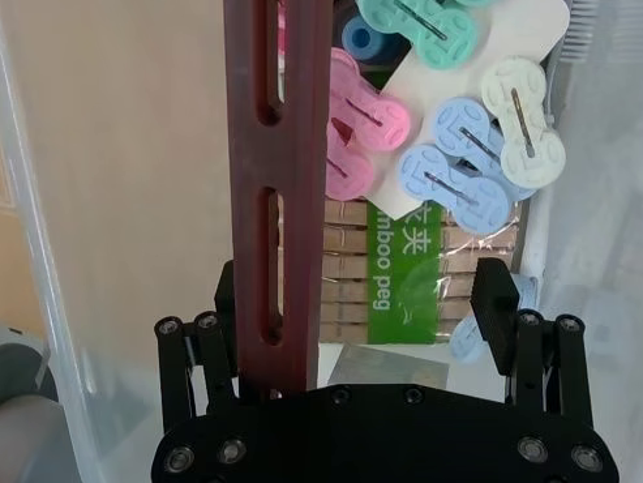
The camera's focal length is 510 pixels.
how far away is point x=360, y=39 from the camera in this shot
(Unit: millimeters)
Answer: 217
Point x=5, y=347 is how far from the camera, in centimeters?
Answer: 58.1
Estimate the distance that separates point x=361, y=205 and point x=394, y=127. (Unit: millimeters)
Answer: 44
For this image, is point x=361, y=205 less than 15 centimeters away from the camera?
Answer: No.
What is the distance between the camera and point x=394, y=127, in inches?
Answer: 8.7
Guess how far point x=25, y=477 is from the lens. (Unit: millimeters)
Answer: 466
